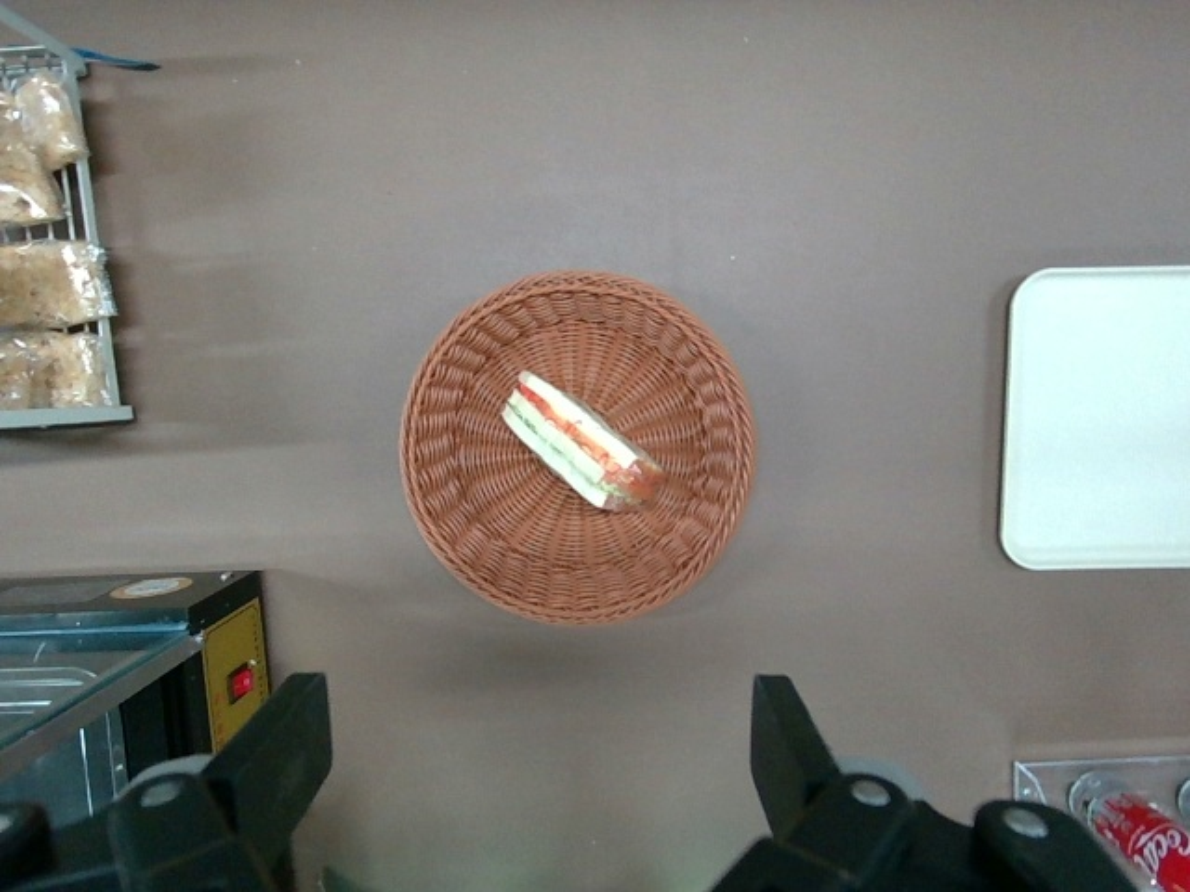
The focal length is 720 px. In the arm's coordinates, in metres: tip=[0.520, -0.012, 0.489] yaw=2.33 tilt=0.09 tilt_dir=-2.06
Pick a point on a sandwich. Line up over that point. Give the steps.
Sandwich: at (581, 441)
Where the gripper would land: (595, 488)
Error right in the image ≈ -0.011 m
Error up in the image ≈ 0.032 m
Image right, in the arm's axes = (cos(yaw), sin(yaw)) = (cos(2.33), sin(2.33)) = (-0.688, 0.725)
Image up, in the arm's axes = (-sin(yaw), cos(yaw)) = (-0.725, -0.688)
Move = error right · image right + error up · image up = -0.011 · (-0.688, 0.725) + 0.032 · (-0.725, -0.688) = (-0.016, -0.030) m
Target = tip + move = (0.520, -0.012) + (-0.016, -0.030) = (0.504, -0.042) m
Length of the move = √((-0.016)² + (-0.030)²) = 0.034 m
Already lined up (within 0.02 m)? 0.034 ≥ 0.02, so no
